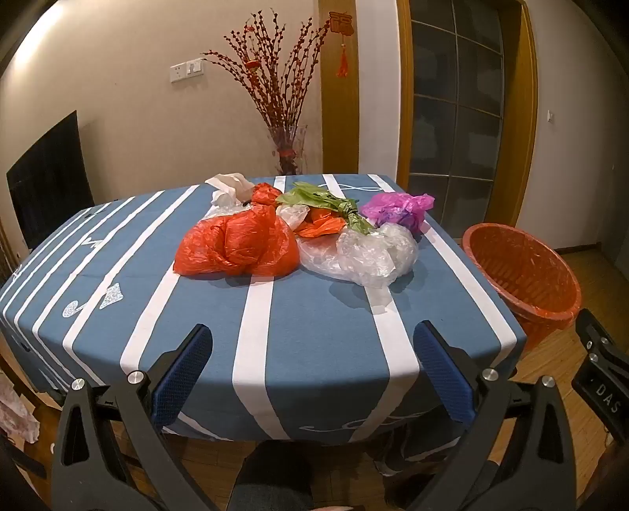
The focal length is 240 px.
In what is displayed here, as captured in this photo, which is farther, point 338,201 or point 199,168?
point 199,168

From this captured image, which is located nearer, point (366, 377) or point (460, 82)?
point (366, 377)

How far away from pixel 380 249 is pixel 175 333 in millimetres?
236

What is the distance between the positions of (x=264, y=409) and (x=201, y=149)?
43.31 inches

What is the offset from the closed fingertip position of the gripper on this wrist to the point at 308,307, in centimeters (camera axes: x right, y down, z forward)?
(-0.5, 1.9, 11.7)

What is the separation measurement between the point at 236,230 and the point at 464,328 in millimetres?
273

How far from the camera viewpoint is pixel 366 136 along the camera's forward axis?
98.3 centimetres

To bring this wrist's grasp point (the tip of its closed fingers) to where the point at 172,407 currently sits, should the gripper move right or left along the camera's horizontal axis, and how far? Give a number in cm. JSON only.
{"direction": "left", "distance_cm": 5.0}

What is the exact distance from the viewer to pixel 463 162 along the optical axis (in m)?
1.346

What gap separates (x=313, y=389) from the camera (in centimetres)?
17.8

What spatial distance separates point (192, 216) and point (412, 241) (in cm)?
41.4

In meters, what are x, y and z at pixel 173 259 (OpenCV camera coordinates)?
(-0.213, 0.006, 0.325)

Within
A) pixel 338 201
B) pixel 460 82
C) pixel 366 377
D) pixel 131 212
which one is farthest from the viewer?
pixel 460 82

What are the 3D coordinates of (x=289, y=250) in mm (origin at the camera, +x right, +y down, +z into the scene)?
(-29, -6, 293)

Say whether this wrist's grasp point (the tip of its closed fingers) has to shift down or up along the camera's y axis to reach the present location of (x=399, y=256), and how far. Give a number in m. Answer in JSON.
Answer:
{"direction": "up", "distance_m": 0.034}

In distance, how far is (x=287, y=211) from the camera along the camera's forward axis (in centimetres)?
33.8

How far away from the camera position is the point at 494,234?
0.422 metres

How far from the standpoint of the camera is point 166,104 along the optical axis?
80.5 cm

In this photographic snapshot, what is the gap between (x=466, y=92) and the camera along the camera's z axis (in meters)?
1.065

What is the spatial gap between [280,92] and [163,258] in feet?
1.859

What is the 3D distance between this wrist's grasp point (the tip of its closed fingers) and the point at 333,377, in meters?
0.084

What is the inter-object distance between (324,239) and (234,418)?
24.6 centimetres

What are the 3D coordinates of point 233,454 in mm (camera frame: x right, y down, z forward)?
(-302, 749, 647)

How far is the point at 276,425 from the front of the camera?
8.41 inches

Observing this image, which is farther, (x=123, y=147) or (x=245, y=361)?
(x=123, y=147)

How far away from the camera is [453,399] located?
63 millimetres

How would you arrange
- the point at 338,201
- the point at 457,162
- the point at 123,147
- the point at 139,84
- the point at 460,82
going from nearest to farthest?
the point at 338,201
the point at 139,84
the point at 123,147
the point at 460,82
the point at 457,162
